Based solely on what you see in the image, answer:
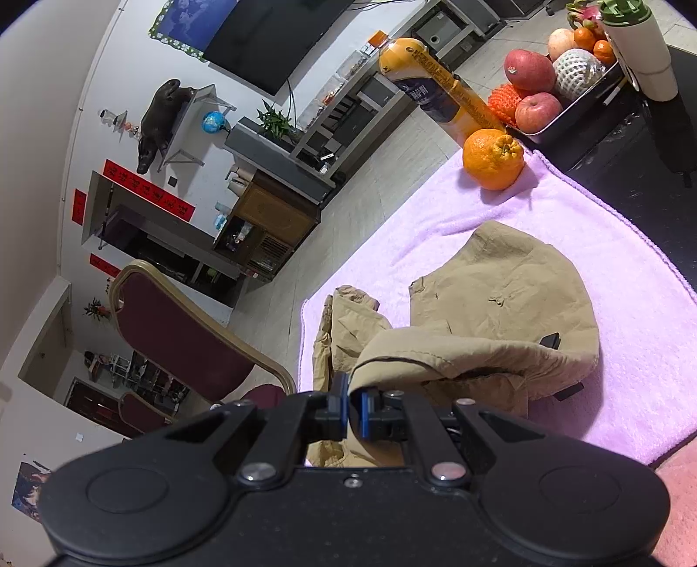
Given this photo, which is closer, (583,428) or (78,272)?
(583,428)

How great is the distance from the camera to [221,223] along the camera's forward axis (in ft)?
8.703

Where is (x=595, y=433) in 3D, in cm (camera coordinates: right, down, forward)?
(21.6, 11.7, 21.5)

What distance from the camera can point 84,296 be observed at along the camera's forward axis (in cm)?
329.6

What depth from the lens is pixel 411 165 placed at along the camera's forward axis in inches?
63.71

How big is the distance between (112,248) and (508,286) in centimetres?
403.3

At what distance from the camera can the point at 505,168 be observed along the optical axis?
0.388 m

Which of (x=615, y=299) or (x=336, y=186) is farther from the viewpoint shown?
(x=336, y=186)

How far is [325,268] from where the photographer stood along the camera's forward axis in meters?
1.932

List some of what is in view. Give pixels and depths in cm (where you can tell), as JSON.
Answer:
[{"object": "dark desk", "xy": [610, 144], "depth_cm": 30.6}, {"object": "khaki trousers", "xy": [501, 305], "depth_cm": 34.2}, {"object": "maroon chair", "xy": [174, 327], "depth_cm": 72.4}, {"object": "leaning orange bottle", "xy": [440, 87], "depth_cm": 40.2}, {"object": "pink towel", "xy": [632, 314], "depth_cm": 22.8}, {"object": "white tumbler", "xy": [641, 48]}]

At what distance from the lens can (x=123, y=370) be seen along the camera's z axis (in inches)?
162.57

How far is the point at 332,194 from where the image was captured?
2.448 meters

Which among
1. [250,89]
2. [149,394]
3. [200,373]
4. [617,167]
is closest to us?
[617,167]

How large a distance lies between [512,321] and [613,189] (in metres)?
0.220

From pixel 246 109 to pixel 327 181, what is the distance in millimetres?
875

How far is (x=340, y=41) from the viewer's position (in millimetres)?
1742

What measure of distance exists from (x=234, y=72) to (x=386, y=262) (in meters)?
2.212

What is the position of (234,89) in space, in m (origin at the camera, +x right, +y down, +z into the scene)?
(-0.902, -1.597, 1.935)
